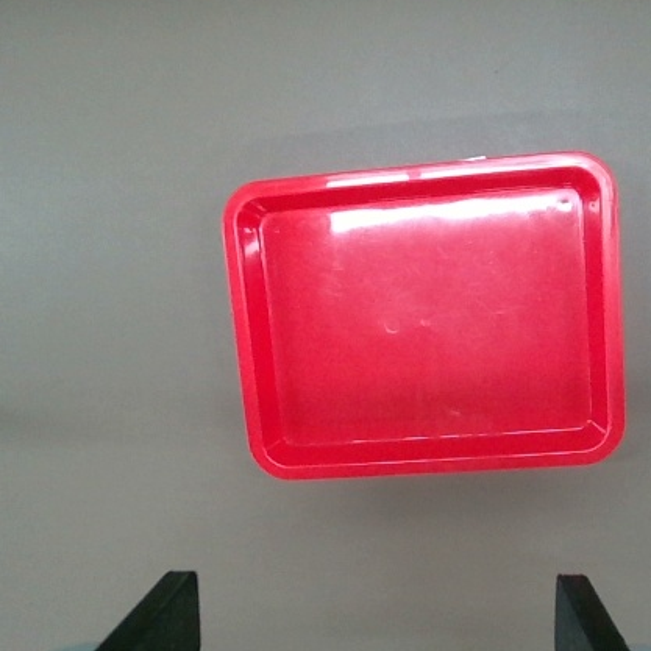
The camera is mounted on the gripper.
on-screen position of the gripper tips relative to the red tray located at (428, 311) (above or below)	Below
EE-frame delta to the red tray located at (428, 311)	Right by 2.0 centimetres, up by 7.0 centimetres, forward by 38.4 centimetres
